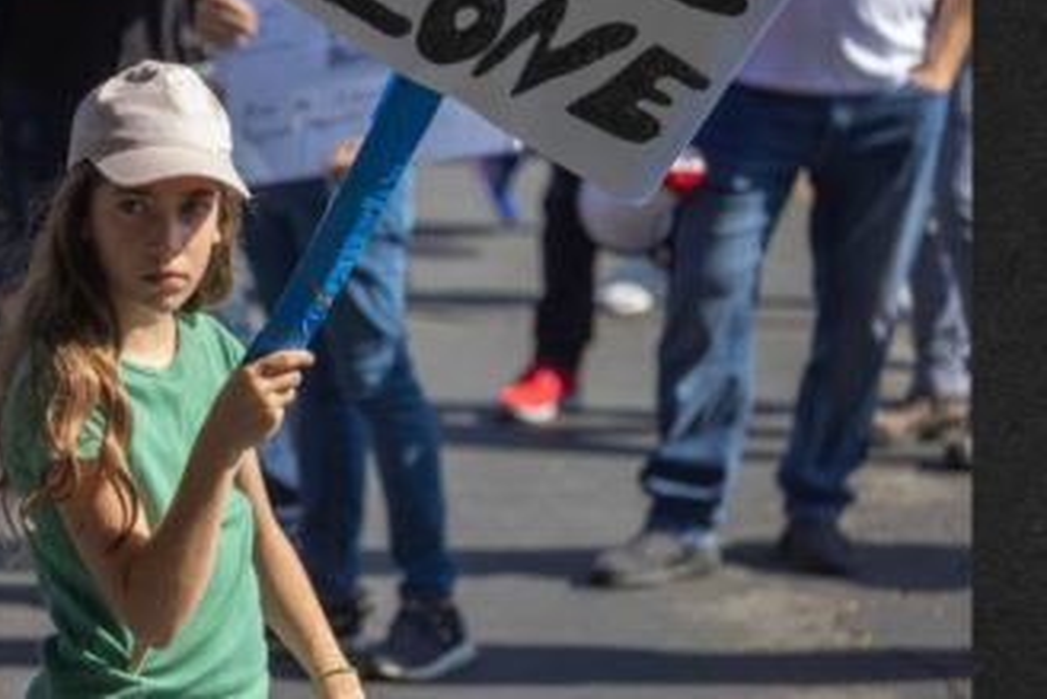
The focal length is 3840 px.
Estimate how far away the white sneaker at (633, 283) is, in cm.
1107.8
